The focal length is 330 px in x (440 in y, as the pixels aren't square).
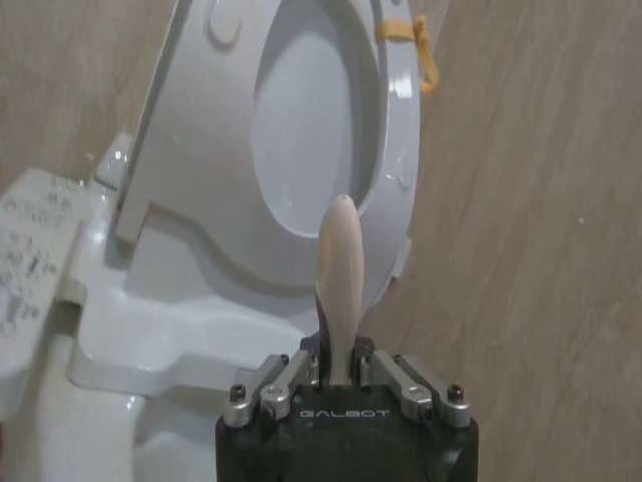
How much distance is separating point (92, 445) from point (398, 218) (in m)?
0.42

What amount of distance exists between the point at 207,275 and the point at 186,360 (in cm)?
8.2

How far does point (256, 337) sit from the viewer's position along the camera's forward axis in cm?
45.2

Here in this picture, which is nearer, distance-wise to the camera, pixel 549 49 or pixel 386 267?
pixel 386 267

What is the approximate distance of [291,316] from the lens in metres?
0.50

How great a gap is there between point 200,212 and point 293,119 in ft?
0.62

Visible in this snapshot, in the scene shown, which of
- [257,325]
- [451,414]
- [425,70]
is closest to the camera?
[451,414]

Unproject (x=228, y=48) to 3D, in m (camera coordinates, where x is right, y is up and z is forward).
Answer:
(-0.102, 0.157, 0.348)

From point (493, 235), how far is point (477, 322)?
0.498 ft

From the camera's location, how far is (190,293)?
409 millimetres

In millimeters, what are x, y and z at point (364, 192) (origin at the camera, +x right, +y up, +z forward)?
(63, 59, 499)

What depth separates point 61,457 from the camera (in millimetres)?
249

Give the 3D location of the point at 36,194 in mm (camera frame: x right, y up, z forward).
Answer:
(-311, 40, 350)

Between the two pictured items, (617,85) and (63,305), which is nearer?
(63,305)

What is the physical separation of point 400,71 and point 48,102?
0.60 m

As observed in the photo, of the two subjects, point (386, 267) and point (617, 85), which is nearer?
point (386, 267)

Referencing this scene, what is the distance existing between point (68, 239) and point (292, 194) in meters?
0.28

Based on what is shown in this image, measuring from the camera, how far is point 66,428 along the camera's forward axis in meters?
0.27

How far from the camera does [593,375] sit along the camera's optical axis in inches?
21.04

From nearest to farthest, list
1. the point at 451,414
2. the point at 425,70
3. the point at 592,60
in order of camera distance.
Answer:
the point at 451,414 < the point at 425,70 < the point at 592,60

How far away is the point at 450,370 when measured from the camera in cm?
72.6

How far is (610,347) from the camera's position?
0.53 meters

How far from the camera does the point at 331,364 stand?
0.570 feet
